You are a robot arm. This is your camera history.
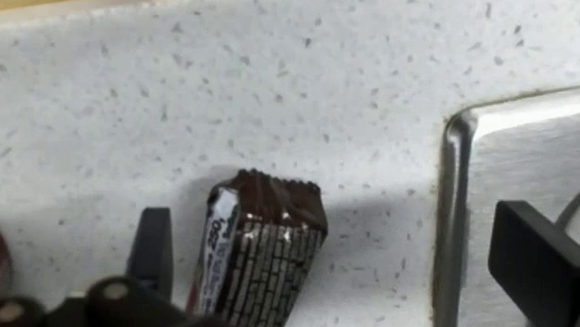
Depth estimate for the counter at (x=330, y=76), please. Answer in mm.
178 mm.

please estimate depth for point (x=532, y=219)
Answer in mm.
152 mm.

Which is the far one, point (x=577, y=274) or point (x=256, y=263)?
Point (x=256, y=263).

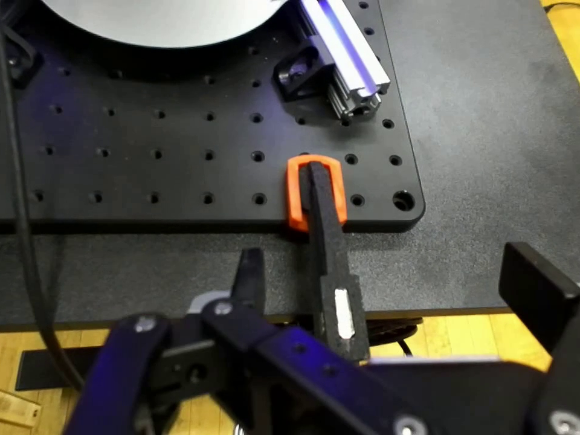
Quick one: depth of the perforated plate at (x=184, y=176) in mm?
220 mm.

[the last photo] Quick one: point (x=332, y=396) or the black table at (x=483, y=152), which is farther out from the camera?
The black table at (x=483, y=152).

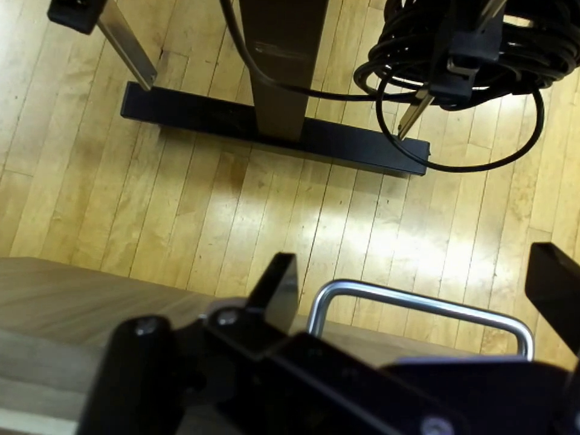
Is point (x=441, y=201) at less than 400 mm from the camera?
No.

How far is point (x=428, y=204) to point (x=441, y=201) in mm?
30 mm.

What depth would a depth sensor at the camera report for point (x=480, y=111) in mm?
966 mm.

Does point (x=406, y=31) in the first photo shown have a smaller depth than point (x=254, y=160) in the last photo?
Yes.

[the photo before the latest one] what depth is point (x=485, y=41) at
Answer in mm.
320 mm.

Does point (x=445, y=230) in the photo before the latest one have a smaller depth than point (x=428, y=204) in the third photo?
Yes.

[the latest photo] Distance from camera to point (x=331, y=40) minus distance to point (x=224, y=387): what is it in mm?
848 mm.

